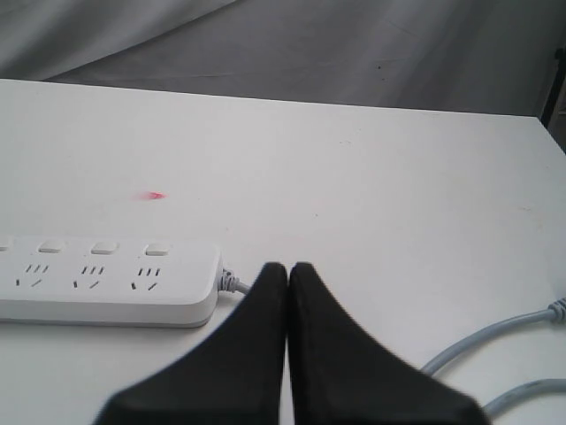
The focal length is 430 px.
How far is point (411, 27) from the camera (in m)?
1.09
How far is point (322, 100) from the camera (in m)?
1.22
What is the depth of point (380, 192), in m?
0.48
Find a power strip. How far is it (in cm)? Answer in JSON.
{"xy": [85, 281], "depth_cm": 31.6}
